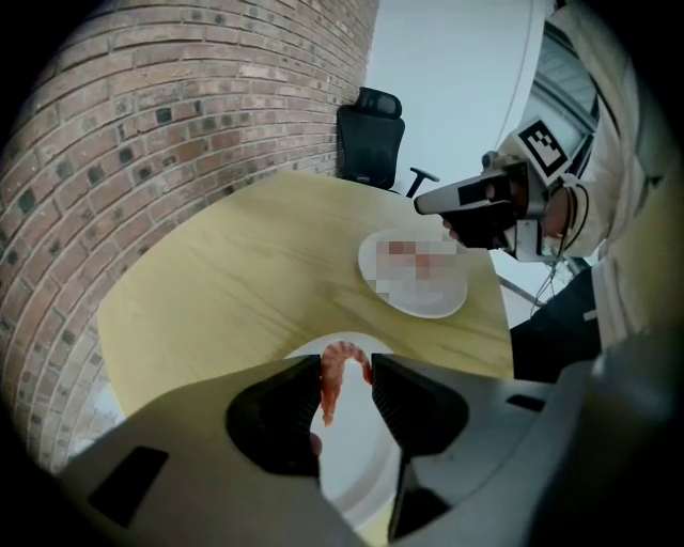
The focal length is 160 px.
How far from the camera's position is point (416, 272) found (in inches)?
8.13

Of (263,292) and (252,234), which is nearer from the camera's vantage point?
(263,292)

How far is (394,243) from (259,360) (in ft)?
0.75

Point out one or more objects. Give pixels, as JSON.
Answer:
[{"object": "plate", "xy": [358, 454]}, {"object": "brick wall", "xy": [160, 139]}]

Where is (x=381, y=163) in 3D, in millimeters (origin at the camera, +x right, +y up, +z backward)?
(261, 804, -1006)

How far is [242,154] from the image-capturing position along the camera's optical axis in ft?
1.44

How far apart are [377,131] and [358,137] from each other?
0.512 feet

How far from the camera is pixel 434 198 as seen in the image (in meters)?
0.16

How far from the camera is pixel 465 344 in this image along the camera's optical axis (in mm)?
147

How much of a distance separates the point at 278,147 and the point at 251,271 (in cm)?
69.0

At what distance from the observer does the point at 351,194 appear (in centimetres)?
35.5

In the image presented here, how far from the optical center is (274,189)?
35.3 cm

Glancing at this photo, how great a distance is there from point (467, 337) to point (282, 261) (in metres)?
0.25

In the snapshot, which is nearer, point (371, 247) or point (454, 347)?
point (454, 347)

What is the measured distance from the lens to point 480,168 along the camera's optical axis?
2.822 feet

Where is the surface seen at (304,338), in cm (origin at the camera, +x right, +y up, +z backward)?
(-3.9, -6.0, -14.4)

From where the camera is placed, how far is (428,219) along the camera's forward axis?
0.32 metres
